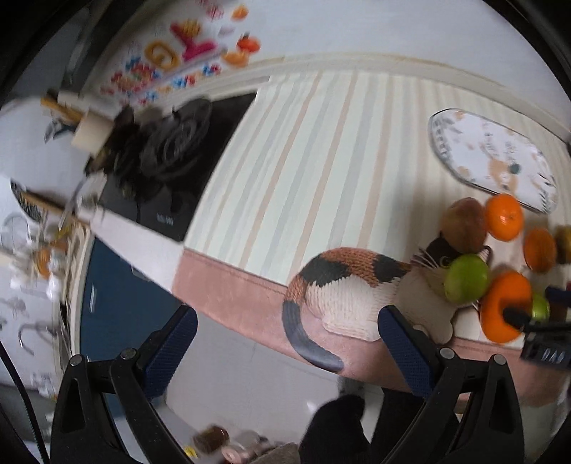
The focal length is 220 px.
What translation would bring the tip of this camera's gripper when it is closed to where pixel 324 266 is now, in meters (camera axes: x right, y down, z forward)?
(0.048, -0.004, 0.148)

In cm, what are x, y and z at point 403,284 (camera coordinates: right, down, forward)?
(14.1, 5.1, 23.7)

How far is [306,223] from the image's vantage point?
304mm

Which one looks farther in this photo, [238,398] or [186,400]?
[186,400]

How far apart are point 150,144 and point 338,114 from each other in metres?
0.488

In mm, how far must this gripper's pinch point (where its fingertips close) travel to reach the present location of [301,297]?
153

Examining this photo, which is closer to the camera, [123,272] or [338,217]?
[338,217]

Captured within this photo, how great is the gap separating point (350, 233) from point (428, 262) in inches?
4.32

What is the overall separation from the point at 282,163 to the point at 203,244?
192 millimetres

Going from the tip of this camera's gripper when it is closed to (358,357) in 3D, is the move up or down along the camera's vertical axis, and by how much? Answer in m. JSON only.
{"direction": "down", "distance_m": 0.106}

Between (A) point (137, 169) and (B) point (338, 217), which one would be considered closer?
(B) point (338, 217)

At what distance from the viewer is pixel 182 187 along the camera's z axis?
0.423 m

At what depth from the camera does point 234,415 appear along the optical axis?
3.254ft

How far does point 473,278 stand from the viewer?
166 mm

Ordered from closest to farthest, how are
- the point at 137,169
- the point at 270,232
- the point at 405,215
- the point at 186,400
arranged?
the point at 405,215 < the point at 270,232 < the point at 137,169 < the point at 186,400

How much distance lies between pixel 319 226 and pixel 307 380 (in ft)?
3.115

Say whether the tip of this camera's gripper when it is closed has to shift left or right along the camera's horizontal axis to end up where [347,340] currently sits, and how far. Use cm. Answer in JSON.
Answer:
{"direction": "right", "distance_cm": 7.4}

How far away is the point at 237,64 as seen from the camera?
1.404 feet

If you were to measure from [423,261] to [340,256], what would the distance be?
0.358 feet

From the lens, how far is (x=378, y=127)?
0.993 feet

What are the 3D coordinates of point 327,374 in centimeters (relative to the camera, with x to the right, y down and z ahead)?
(19.3, 63.4, 90.6)

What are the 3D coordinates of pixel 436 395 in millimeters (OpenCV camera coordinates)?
(47, 48, 44)

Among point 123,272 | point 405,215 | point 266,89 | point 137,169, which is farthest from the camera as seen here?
point 123,272

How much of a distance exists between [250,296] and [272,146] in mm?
258

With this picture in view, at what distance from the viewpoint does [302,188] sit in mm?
320

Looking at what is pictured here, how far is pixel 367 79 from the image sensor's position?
0.338m

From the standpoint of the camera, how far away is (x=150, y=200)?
0.463 metres
